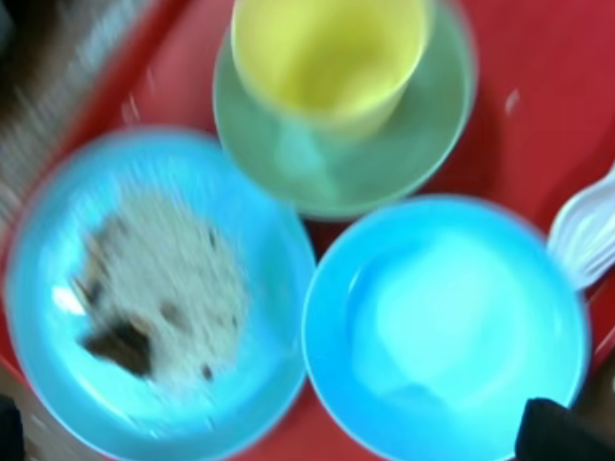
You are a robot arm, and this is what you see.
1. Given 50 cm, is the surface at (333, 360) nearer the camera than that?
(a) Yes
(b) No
(a)
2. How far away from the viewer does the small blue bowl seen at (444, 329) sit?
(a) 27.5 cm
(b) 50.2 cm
(a)
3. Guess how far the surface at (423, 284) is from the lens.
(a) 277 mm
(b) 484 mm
(a)
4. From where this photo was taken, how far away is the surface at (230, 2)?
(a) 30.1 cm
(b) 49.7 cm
(a)
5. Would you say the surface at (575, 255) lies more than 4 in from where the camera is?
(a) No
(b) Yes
(b)
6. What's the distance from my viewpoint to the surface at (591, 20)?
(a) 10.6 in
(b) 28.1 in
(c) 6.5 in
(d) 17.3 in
(a)
